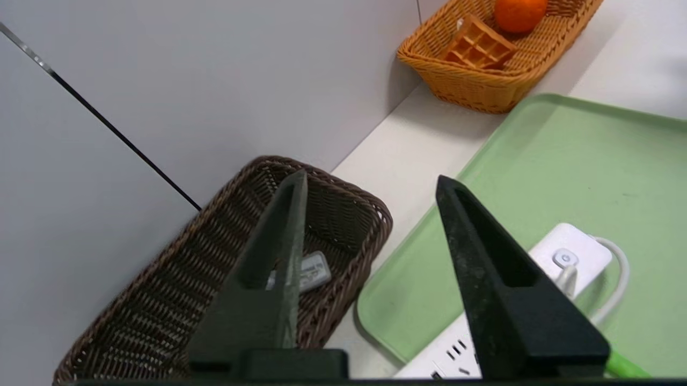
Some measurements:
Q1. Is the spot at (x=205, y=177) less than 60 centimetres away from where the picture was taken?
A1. yes

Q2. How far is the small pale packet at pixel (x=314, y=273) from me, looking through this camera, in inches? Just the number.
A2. 15

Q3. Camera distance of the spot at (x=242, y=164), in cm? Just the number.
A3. 39

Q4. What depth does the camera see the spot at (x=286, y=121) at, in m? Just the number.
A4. 0.41

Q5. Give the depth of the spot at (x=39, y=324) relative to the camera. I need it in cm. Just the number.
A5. 31

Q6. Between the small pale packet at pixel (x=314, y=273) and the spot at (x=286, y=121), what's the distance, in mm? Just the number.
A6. 179

